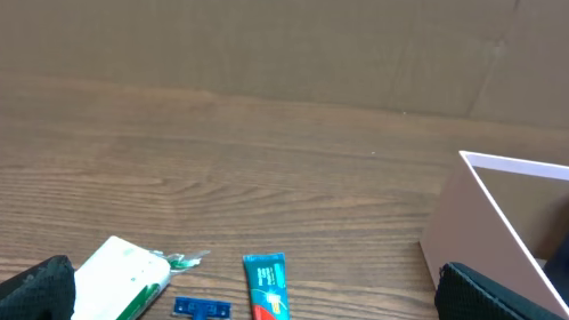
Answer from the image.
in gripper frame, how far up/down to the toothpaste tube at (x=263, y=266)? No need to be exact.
15 centimeters down

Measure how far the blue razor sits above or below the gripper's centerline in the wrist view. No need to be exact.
15 centimeters down

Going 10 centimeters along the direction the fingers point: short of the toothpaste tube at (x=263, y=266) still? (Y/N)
Y

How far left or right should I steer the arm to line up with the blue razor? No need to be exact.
4 centimeters to the left

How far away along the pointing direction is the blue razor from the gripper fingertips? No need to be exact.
11 centimeters

